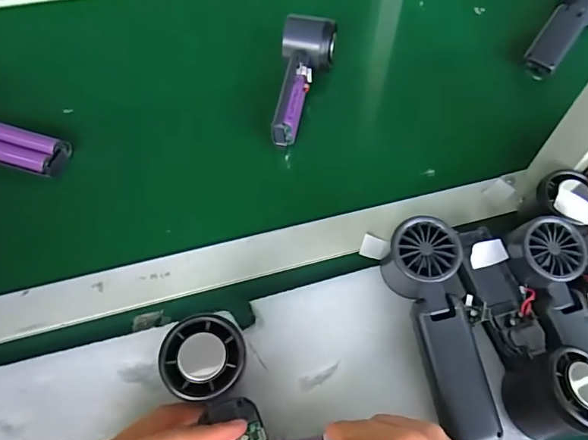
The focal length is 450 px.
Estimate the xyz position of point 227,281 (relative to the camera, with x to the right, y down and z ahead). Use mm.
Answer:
(-57, 54, 400)

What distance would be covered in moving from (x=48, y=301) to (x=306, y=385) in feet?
0.74

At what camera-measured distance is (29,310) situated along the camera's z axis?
38.8 cm

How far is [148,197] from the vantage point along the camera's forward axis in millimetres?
763

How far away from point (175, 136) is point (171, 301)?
0.42 meters

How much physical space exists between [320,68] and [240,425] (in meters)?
0.38

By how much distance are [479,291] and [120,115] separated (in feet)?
1.86

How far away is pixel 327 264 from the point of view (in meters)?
0.40

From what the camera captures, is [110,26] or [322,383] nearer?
[322,383]

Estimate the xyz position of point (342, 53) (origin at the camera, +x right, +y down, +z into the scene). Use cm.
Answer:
(8.5, -29.0, 77.8)

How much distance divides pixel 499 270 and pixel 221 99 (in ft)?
1.76

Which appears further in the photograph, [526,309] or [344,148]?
[344,148]

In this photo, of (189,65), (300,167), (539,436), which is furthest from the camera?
(300,167)

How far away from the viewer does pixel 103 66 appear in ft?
2.12

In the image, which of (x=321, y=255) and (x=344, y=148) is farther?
(x=344, y=148)

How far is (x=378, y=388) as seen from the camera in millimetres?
335

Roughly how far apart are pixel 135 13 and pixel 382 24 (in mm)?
384

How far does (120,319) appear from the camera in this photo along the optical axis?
0.38 m

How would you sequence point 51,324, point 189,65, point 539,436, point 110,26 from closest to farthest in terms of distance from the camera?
point 539,436 < point 51,324 < point 110,26 < point 189,65

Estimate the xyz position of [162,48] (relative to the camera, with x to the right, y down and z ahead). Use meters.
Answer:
(-0.190, -0.251, 0.673)

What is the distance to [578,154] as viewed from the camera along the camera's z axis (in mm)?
374

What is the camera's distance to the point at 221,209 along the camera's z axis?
827 millimetres

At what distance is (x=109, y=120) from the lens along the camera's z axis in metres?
0.69
